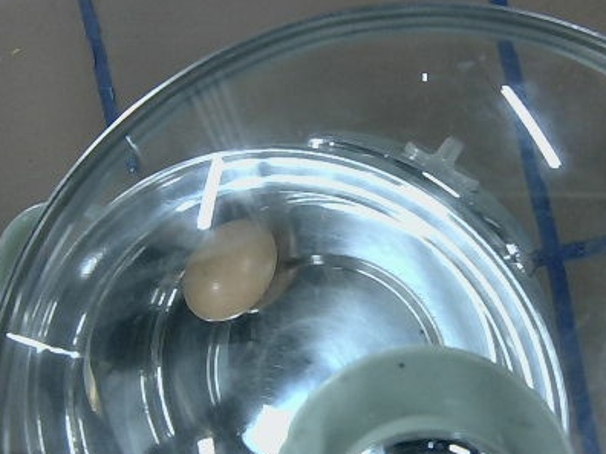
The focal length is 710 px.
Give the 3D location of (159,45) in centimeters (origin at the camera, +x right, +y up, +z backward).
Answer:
(-8.6, 11.1, -44.6)

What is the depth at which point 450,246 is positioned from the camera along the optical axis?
274mm

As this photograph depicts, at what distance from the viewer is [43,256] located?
211 mm

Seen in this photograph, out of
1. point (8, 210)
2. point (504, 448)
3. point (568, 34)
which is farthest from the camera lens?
point (8, 210)

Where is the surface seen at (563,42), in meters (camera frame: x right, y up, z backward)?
(0.072, 0.052, -0.192)

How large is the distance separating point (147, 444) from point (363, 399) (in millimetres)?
127

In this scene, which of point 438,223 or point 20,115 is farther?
point 20,115

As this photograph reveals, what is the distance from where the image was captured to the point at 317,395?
0.171 metres

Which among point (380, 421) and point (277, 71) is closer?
point (380, 421)

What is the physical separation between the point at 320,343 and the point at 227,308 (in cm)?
5.0

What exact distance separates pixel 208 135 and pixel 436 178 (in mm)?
84

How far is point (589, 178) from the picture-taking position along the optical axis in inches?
14.26

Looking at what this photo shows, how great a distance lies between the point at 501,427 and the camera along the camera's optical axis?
154 mm

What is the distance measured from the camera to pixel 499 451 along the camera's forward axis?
139 millimetres

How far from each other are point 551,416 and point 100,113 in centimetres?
36.8

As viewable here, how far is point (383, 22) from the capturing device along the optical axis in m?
0.199

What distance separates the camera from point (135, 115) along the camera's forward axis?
0.205m

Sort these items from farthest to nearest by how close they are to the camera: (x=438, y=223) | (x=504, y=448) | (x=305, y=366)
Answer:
1. (x=305, y=366)
2. (x=438, y=223)
3. (x=504, y=448)

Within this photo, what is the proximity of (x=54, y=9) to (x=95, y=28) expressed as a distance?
0.099 ft

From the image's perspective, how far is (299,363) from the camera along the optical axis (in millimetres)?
330

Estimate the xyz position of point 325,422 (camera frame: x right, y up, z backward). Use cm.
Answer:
(0.5, -4.6, -16.4)

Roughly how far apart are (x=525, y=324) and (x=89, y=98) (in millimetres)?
310

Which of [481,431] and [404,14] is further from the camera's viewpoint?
[404,14]
